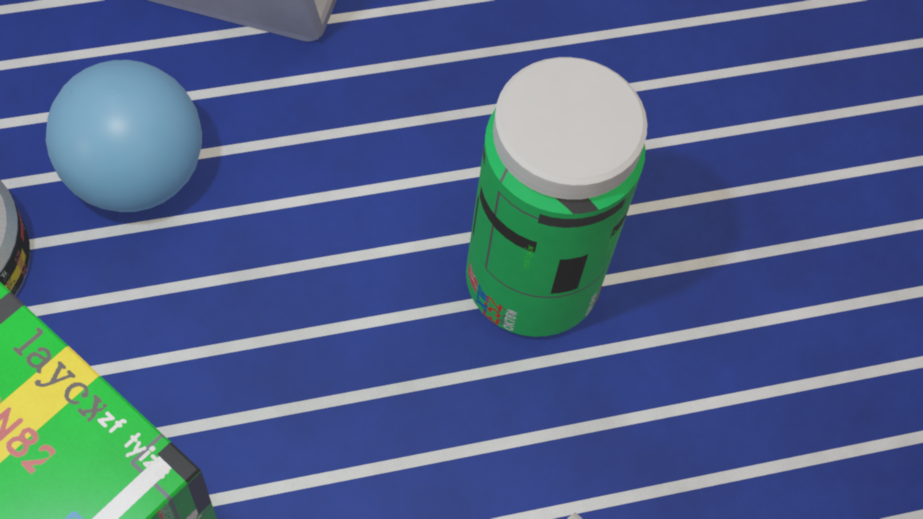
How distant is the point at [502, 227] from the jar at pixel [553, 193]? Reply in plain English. Roughly 4.4 cm.
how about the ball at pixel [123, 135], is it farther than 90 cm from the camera no
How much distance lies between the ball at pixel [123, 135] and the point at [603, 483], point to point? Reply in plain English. Roughly 26.7 cm in a straight line.
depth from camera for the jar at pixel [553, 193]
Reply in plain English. 53.0 cm from the camera.
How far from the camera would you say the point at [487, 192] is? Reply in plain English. I'd estimate 56.3 cm.
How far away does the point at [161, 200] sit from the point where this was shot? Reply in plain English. Maybe 63.9 cm.
